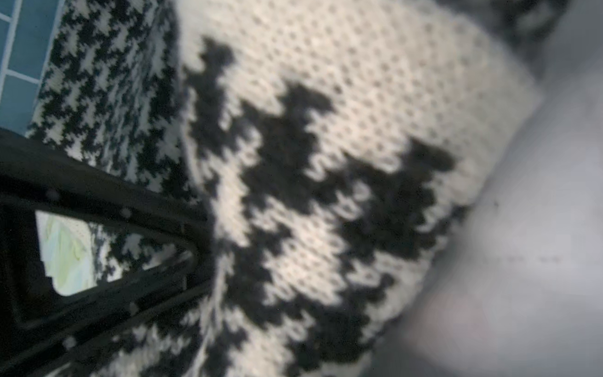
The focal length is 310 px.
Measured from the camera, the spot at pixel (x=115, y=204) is 8.4 cm away.
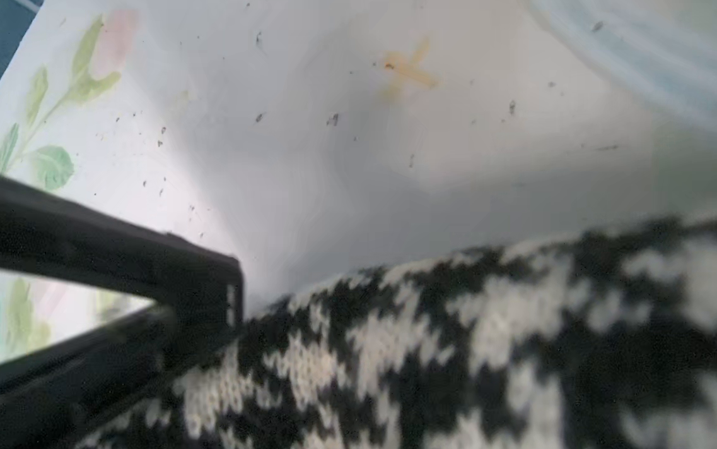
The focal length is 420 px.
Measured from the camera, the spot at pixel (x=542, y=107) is 13.1 cm away.
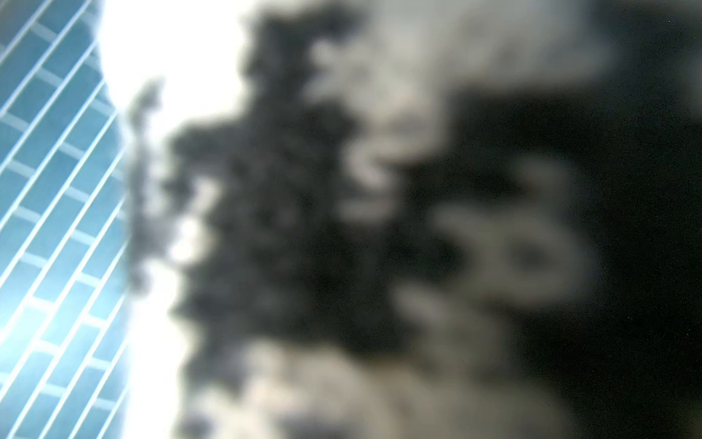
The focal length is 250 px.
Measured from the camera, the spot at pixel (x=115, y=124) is 44.9 cm away.
